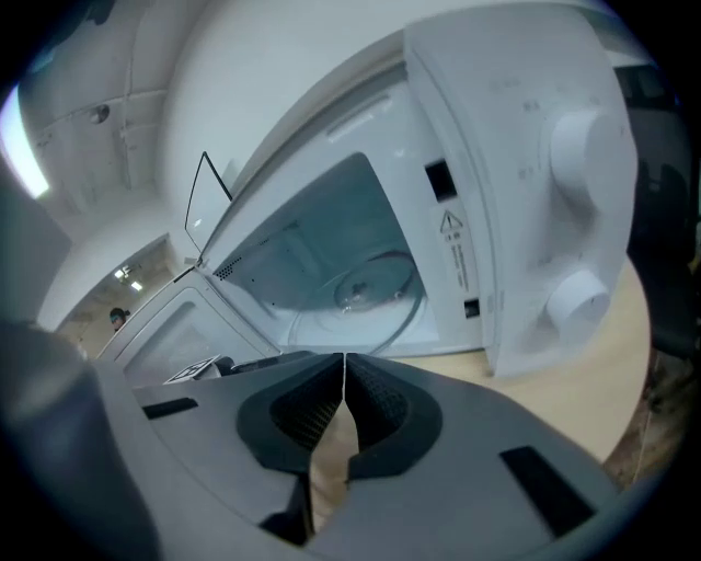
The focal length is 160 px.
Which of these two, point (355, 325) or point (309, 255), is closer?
point (355, 325)

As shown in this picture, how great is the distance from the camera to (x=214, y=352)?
0.214m

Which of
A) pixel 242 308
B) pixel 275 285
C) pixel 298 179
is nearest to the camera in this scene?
pixel 298 179

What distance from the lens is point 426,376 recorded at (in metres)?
0.071

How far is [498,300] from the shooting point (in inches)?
3.05

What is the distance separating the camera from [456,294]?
0.378ft

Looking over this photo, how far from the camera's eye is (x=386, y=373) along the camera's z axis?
7.7cm

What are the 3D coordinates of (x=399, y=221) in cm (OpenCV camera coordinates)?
(3.1, -3.5, 9.8)

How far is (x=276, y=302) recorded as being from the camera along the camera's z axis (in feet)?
1.085

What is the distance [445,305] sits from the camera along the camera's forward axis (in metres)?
0.124

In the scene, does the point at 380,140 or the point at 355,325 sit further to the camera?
the point at 355,325

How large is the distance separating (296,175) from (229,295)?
0.797 feet

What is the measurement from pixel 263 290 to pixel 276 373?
0.276 meters

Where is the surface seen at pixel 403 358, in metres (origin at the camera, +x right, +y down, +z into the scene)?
(0.074, 0.111, 0.207)

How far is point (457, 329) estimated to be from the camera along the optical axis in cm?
13.6

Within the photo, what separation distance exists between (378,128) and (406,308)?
0.662 feet

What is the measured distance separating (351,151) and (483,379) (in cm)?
23.3

